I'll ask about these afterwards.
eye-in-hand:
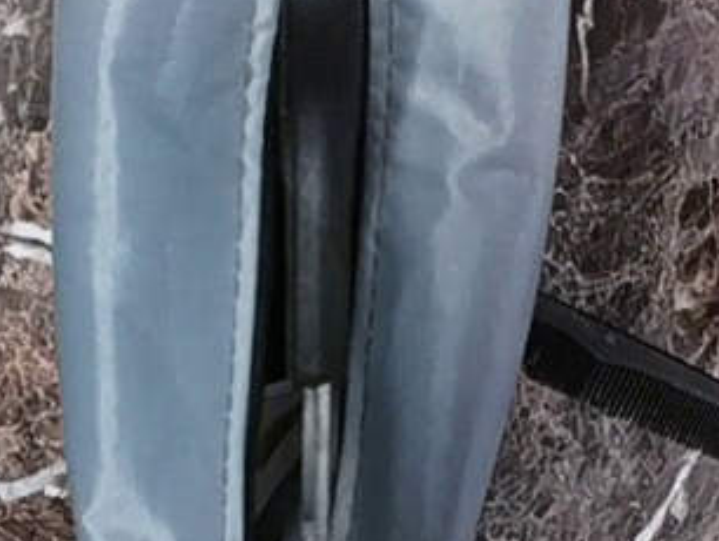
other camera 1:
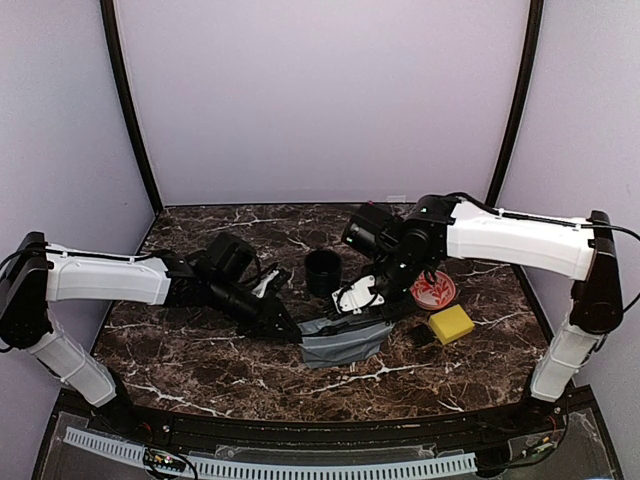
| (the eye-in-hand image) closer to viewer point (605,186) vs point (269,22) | point (269,22) |
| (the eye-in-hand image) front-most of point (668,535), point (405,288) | point (405,288) |
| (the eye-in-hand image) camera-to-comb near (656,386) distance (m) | 0.24 |
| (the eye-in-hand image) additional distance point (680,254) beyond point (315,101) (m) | 0.14 |
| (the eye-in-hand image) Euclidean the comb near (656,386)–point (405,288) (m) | 0.16 |
